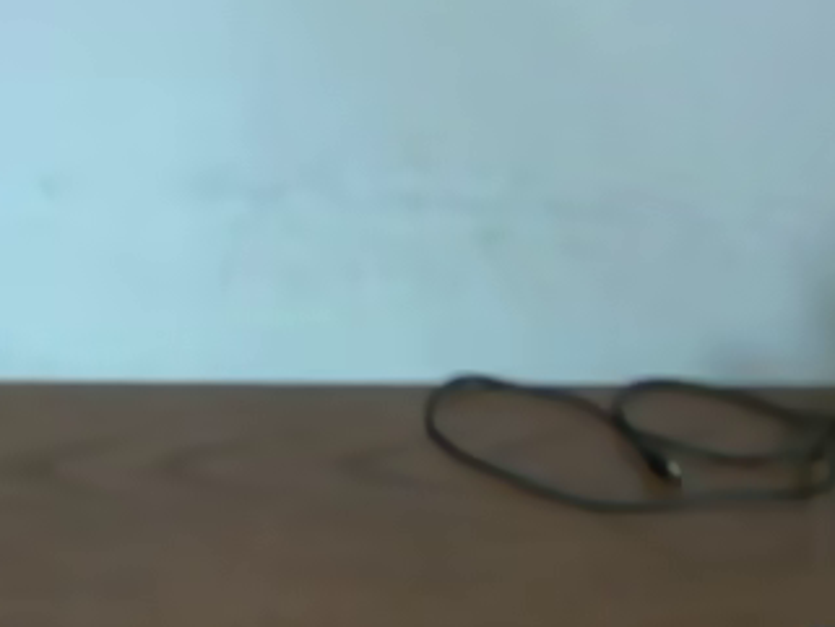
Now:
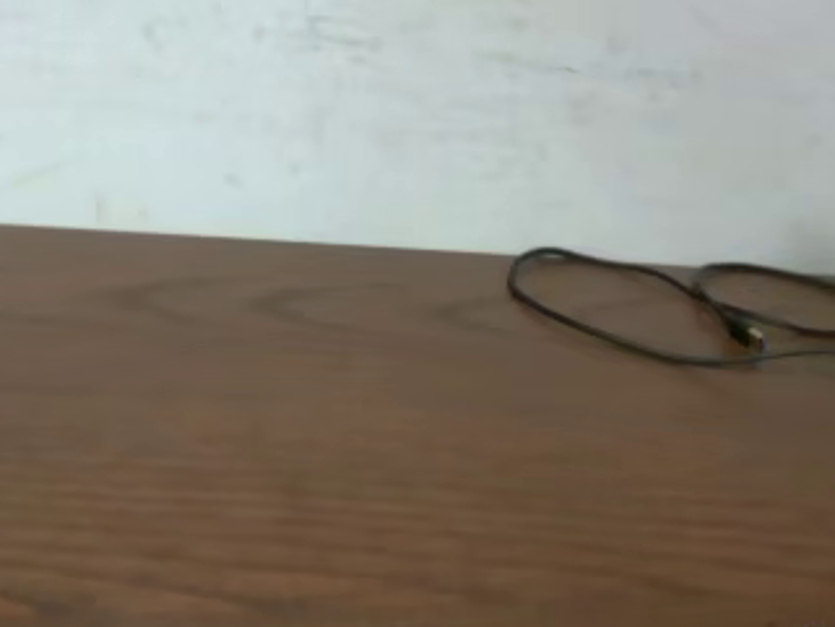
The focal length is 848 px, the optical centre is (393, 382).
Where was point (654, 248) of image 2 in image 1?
[574, 370]
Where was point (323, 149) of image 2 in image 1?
[233, 293]
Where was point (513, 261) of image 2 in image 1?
[432, 393]
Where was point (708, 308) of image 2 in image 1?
[628, 438]
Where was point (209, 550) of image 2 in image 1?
out of view
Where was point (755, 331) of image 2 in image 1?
[674, 466]
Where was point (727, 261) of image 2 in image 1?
[649, 376]
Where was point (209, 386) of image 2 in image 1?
[105, 574]
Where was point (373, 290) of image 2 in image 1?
[286, 438]
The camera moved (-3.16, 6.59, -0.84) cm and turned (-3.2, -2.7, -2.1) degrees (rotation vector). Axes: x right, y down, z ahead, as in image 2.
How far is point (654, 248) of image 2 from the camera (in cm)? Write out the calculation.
In image 1: (574, 370)
Lens distortion: small
Corrected for the turn = (574, 370) rotated by (3.2, 2.7, 2.1) degrees = (618, 330)
Parallax in y = 330 - 248 = 82 px
Pixels from centre = 330 - 382 = -52 px
Depth = (focal length * move down - pixels from centre * move ahead) / parallax = (848 * 6.59 - (-52) * (-0.84)) / 82 = (5588.32 - 43.68) / 82 = 5544.64 / 82 = 67.6 cm
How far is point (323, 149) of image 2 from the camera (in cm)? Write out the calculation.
In image 1: (233, 293)
Lens distortion: small
Corrected for the turn = (233, 293) rotated by (3.2, 2.7, 2.1) degrees = (277, 241)
Parallax in y = 241 - 149 = 92 px
Pixels from centre = 241 - 382 = -141 px
Depth = (focal length * move down - pixels from centre * move ahead) / parallax = (848 * 6.59 - (-141) * (-0.84)) / 92 = (5588.32 - 118.44) / 92 = 5469.88 / 92 = 59.5 cm
